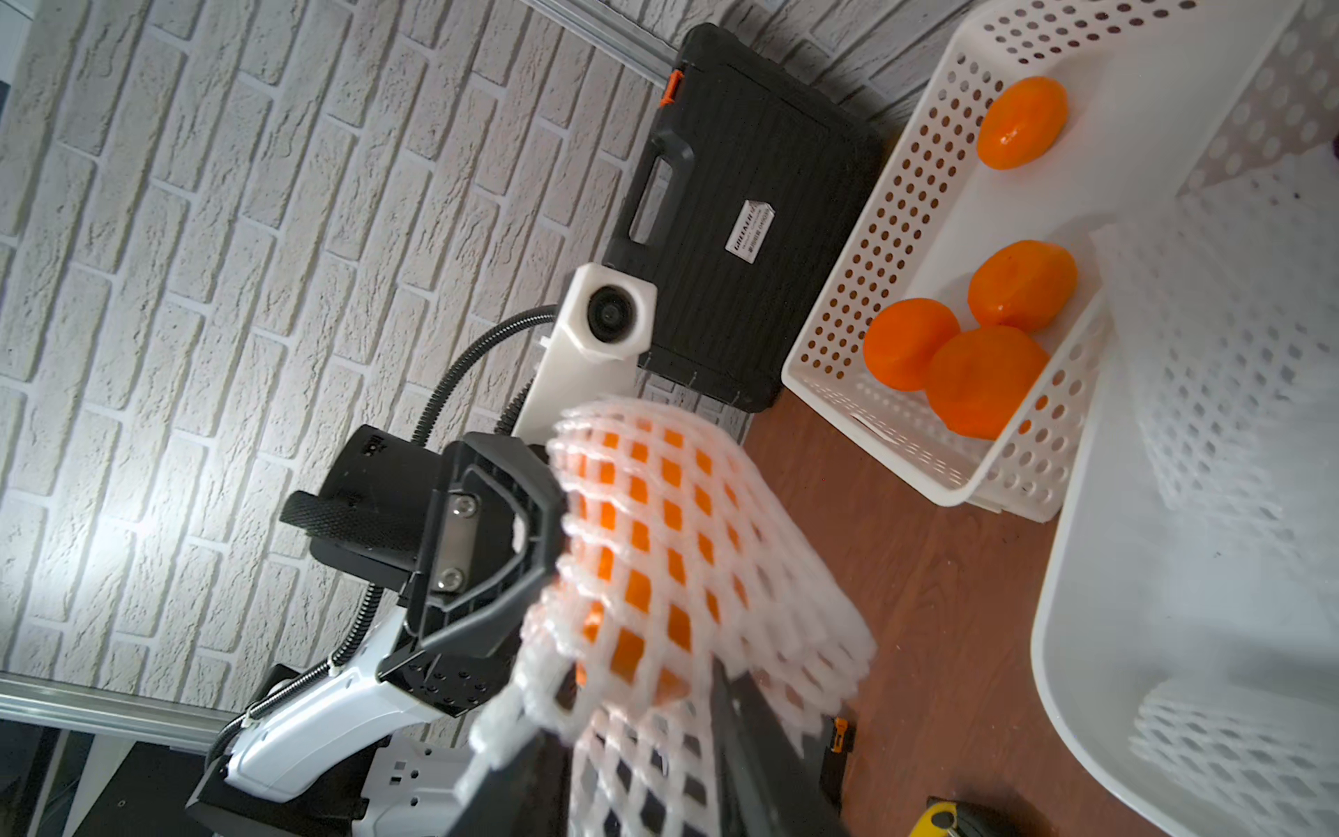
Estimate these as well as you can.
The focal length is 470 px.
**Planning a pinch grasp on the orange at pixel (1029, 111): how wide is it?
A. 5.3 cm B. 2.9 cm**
A. 5.3 cm

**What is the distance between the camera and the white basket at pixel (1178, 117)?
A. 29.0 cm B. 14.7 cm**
A. 29.0 cm

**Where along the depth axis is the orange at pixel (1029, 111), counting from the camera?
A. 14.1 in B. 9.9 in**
A. 14.1 in

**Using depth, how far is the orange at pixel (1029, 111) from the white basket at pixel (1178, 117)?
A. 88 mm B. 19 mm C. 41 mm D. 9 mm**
A. 88 mm

